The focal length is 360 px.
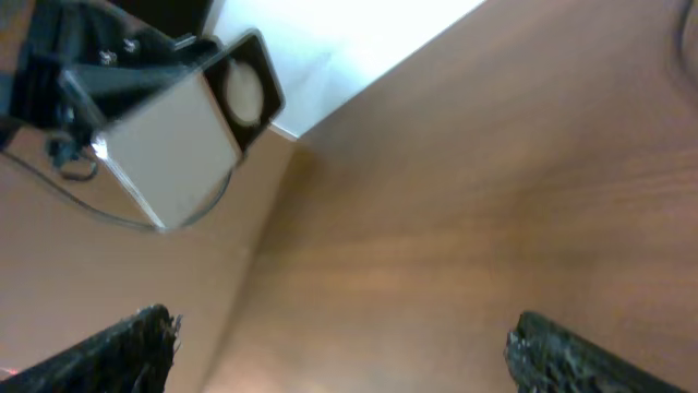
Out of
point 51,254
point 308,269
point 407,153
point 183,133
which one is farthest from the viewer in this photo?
point 51,254

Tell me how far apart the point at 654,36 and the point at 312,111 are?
81.4cm

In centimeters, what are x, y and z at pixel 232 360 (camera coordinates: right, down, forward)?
(-25.7, 37.5, 80.1)

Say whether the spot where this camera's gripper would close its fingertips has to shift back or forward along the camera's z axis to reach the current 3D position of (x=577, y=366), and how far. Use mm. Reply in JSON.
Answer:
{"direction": "back", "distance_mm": 25}

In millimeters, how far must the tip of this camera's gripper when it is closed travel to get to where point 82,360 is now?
57

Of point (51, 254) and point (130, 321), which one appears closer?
point (130, 321)

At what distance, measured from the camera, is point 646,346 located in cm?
23.0

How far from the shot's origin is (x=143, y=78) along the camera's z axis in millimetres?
236

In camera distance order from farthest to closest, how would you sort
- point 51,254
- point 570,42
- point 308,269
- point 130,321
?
point 51,254 → point 308,269 → point 570,42 → point 130,321

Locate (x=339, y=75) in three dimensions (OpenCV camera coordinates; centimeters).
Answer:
(-1.5, -29.3, 86.6)

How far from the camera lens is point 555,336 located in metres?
0.077

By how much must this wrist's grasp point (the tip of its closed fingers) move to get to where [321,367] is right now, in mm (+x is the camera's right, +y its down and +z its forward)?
(-36, 216, 420)

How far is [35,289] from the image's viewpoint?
79.0 cm

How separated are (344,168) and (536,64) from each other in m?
0.423

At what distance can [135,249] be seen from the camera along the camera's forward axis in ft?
2.952

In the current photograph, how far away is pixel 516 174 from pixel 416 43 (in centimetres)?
44.6

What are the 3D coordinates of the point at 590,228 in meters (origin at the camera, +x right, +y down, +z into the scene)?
(0.203, 0.027, 0.291)

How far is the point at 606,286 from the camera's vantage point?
0.861 ft

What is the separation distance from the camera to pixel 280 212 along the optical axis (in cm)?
98.5

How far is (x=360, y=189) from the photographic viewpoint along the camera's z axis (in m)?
0.657

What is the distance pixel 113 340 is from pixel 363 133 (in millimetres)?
707

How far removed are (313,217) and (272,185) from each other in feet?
1.235

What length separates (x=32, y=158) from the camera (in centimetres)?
84.1

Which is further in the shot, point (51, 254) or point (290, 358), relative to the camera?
point (51, 254)

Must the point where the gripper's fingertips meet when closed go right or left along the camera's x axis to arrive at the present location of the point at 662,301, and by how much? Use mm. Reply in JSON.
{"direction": "right", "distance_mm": 211}

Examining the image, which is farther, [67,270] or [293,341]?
[67,270]
